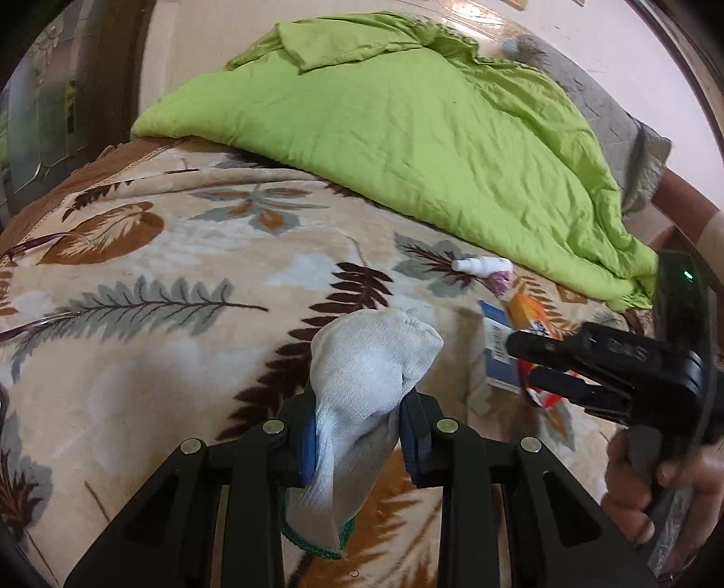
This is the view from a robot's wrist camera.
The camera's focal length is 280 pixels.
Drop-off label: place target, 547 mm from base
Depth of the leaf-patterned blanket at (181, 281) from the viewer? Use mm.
197 millimetres
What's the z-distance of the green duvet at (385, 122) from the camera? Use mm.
372 millimetres
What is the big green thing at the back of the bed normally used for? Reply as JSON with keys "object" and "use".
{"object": "green duvet", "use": "keeping warm in bed"}
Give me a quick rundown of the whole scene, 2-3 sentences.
A black gripper is holding a bunched-up white fabric item with a green edge over a bed. The bed has a leaf-print cover with a bright green duvet heaped at the back, and a few small packages and a white-topped container lie on the right. A hand holding another black device comes in from the right edge.
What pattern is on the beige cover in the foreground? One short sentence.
It's printed with leaves in brown, orange and grey.
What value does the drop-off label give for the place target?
The label gives 547 mm from base.
